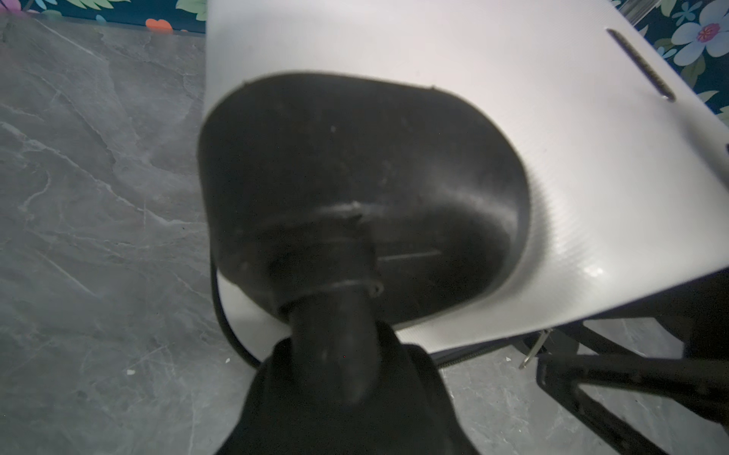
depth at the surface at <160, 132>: 286 millimeters
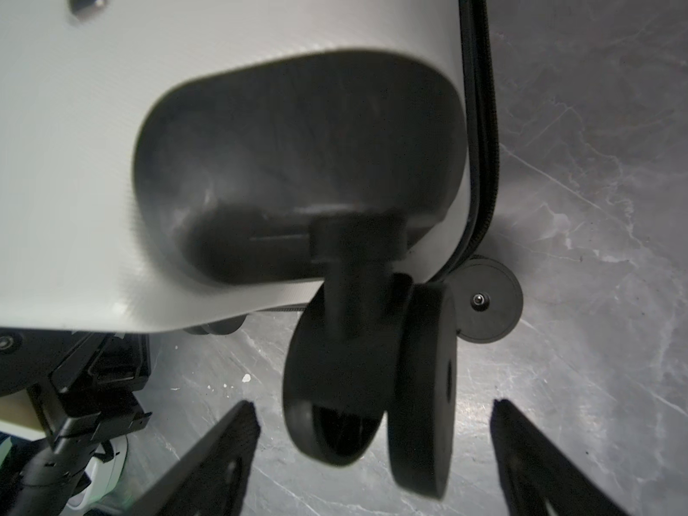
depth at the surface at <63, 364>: 254 millimeters
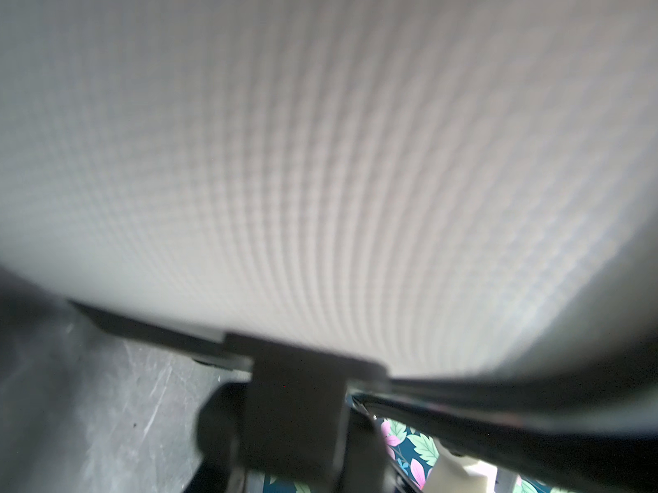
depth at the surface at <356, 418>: 78 millimeters
